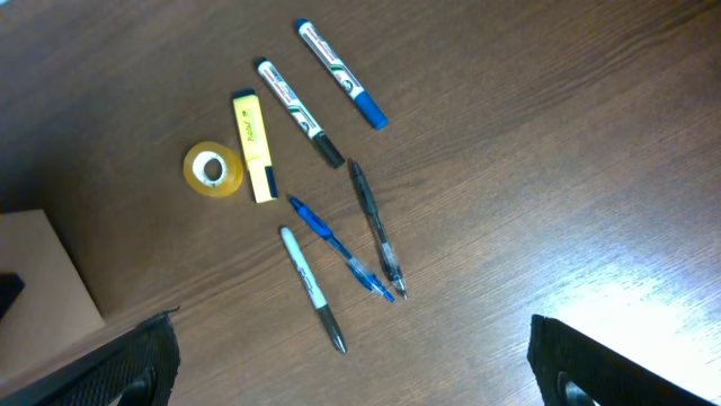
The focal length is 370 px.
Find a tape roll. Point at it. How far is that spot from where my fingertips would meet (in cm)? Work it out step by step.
Where the fingertips would meet: pixel (356, 336), depth ≈ 9.5 cm
Tape roll: pixel (208, 151), depth ≈ 36.7 cm
Forward = object depth - fingertip depth = 36.7 - 9.5 = 27.2 cm
Right of the fingertips ≈ -14.9 cm
Down from the fingertips ≈ -8.5 cm
Distance = sqrt(forward^2 + right^2 + down^2) = sqrt(27.2^2 + (-14.9)^2 + (-8.5)^2) = 32.2 cm
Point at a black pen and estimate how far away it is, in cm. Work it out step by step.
Location: (391, 270)
Edge pixels: (352, 163), (401, 294)
Span in the image = sqrt((401 - 352)^2 + (294 - 163)^2) = 140 px
Actual span ≈ 13.8 cm
Distance from the camera = focal length * actual span / span in the image = 370 * 13.8 / 140 = 36.5 cm
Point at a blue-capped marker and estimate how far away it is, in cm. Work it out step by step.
Location: (317, 43)
Edge pixels: (298, 19), (383, 126)
Span in the image = sqrt((383 - 298)^2 + (126 - 19)^2) = 137 px
Actual span ≈ 14.1 cm
Distance from the camera = focal length * actual span / span in the image = 370 * 14.1 / 137 = 38.1 cm
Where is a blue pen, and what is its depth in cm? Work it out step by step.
Location: (366, 276)
Edge pixels: (289, 198), (389, 301)
Span in the image = sqrt((389 - 289)^2 + (301 - 198)^2) = 144 px
Actual span ≈ 14.2 cm
Distance from the camera = focal length * actual span / span in the image = 370 * 14.2 / 144 = 36.5 cm
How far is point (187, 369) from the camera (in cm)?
37.5
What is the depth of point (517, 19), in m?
0.367
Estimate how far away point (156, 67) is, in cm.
39.8
